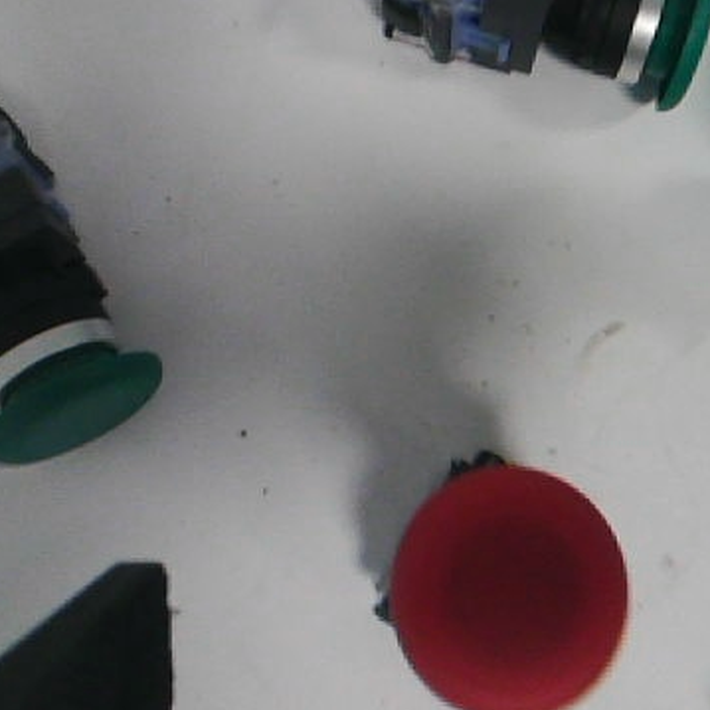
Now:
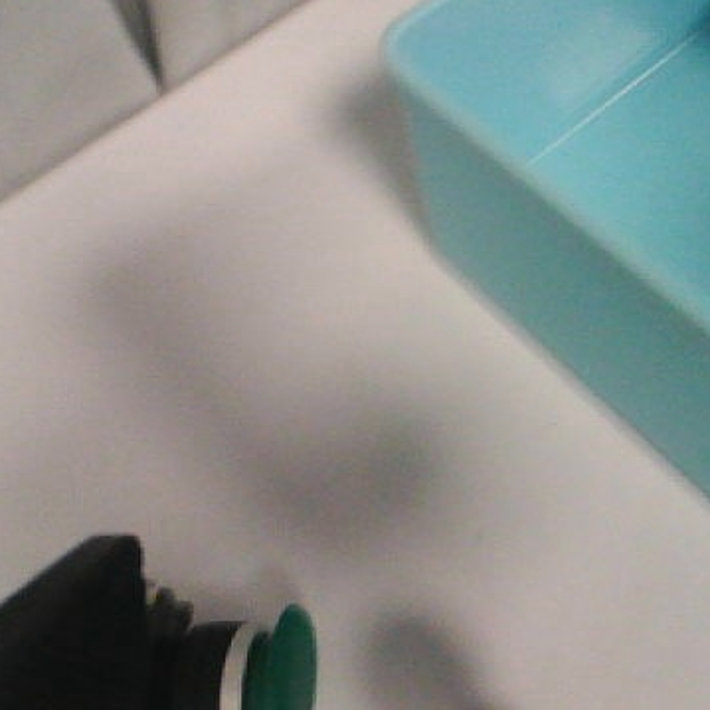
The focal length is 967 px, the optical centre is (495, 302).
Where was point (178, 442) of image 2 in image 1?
out of view
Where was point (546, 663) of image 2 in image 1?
out of view
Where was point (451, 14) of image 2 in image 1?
out of view
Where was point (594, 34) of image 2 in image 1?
out of view
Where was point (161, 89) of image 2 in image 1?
out of view
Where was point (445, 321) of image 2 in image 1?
out of view
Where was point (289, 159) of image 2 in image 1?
out of view
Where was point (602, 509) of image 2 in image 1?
out of view
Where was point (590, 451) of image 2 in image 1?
out of view
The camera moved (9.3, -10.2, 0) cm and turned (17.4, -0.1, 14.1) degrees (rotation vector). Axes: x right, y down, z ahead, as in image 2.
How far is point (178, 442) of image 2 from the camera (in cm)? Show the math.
Same point in image 1: out of view, so can't triangulate
Estimated depth: about 30.4 cm
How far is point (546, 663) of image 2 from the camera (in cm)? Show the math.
Same point in image 1: out of view, so can't triangulate
Estimated depth: about 27.7 cm
